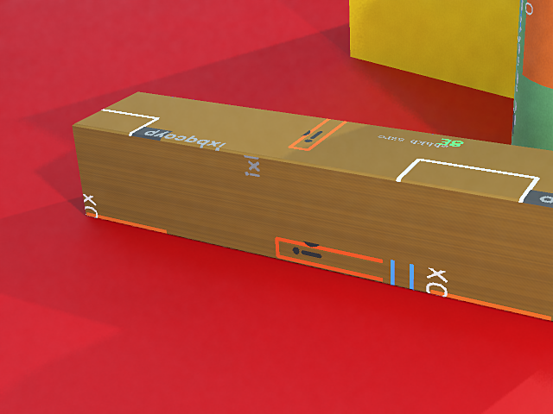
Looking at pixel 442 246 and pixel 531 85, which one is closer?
pixel 442 246

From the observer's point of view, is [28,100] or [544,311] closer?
[544,311]

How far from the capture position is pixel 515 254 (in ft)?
0.917

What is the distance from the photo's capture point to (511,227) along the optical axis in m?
0.277

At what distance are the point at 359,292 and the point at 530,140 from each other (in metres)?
0.096

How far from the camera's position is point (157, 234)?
35.1 centimetres

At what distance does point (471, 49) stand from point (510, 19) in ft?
0.098

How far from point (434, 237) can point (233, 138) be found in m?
0.082

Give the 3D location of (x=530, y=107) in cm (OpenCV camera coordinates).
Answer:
(9.3, -3.7, 34.2)

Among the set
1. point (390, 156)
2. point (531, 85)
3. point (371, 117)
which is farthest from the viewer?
point (371, 117)

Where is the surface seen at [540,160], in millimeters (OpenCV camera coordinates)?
(84, -15, 296)

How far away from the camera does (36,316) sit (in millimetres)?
302

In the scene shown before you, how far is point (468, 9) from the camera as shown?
18.45 inches

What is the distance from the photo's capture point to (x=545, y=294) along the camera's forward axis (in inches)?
11.02

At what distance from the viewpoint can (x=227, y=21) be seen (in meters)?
0.635

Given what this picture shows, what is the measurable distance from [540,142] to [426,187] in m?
0.077

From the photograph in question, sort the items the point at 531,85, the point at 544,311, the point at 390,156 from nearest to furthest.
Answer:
the point at 544,311
the point at 390,156
the point at 531,85

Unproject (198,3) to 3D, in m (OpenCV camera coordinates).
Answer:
(-0.058, -0.152, 0.690)

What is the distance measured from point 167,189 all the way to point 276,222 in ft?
0.150

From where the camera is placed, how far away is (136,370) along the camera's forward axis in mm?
272

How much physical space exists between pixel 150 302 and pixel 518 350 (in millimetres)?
118

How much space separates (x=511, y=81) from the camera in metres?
0.463

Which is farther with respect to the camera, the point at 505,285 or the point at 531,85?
the point at 531,85
